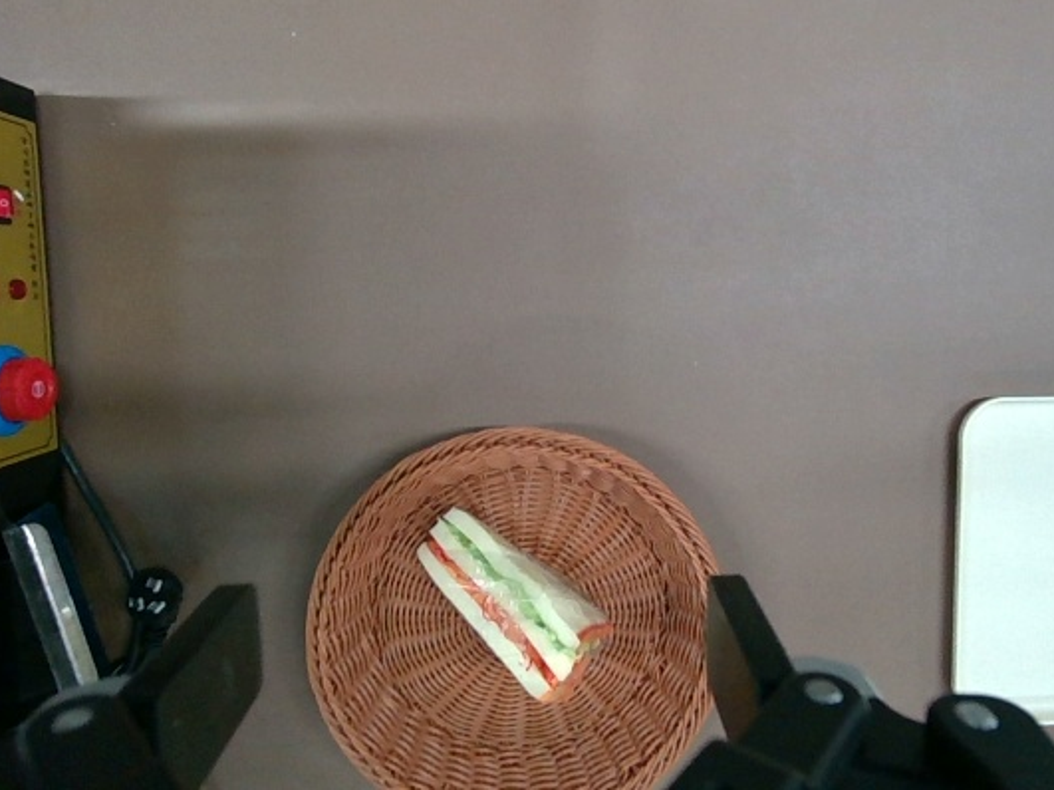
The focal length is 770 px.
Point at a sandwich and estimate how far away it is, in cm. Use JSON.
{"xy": [515, 602], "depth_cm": 49.1}
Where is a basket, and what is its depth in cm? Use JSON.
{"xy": [382, 632], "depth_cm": 56.8}
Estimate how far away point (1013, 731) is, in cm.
9.3
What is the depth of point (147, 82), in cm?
55.3
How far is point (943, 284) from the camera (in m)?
0.597
